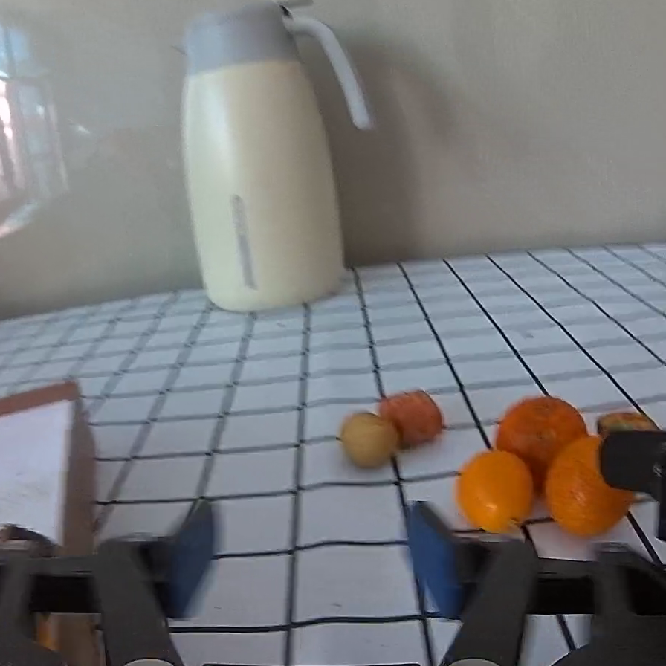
From the camera's view, compared with the small tan fruit at (368, 437), is the small orange at (496, 490) right or left? Answer: right
Compared with 6 cm, is the small tan fruit at (368, 437) narrower? Answer yes or no. Answer: Yes.
